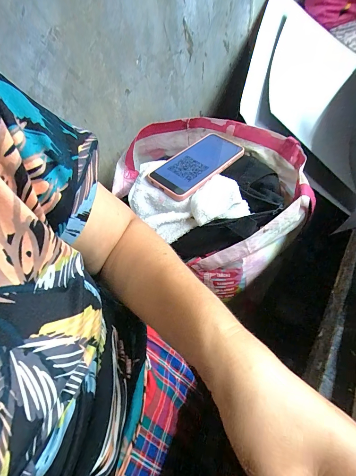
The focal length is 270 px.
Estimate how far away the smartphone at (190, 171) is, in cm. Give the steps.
Edges: (162, 190), (230, 141)
True size across the view ≈ 14.1 cm
Apparent size = √((230 - 162)² + (190 - 141)²) = 84 px
Distance = focal length · true size / apparent size = 270 · 14.1 / 84 = 45.3 cm
